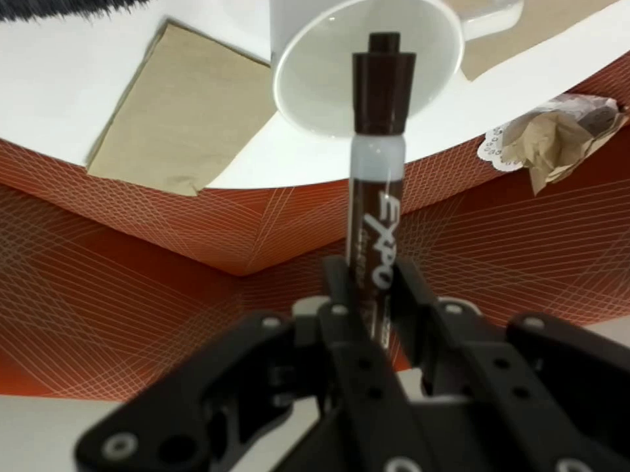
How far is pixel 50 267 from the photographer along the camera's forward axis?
0.917m

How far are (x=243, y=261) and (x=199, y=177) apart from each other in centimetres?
94.5

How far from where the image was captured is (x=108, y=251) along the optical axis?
1.048 metres

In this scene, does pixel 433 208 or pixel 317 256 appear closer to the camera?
pixel 433 208

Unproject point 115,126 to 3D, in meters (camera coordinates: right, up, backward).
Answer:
(-0.155, 0.085, -0.365)

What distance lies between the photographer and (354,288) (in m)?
0.146

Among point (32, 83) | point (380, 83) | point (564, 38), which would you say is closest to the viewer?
point (380, 83)

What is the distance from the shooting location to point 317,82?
0.278 metres

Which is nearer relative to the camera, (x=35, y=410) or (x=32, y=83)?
(x=32, y=83)

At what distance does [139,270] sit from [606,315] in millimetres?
1009

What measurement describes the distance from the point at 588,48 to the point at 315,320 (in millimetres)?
369

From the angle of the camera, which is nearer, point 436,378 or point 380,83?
point 436,378

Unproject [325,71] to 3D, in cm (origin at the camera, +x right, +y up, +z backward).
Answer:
(0.5, 9.6, -28.1)

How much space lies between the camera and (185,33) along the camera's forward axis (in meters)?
0.304

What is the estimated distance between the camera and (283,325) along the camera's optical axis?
11.8 cm

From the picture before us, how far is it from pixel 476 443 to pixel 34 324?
97.3cm

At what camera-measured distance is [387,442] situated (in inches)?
2.96

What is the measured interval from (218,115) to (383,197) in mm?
257

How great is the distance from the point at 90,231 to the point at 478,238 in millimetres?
875

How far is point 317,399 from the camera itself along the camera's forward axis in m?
0.129

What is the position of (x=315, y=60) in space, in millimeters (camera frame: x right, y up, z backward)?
(0, 98, -271)

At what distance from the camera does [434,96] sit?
0.267 meters

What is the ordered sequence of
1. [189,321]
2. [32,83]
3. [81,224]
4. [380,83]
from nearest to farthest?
1. [380,83]
2. [32,83]
3. [81,224]
4. [189,321]
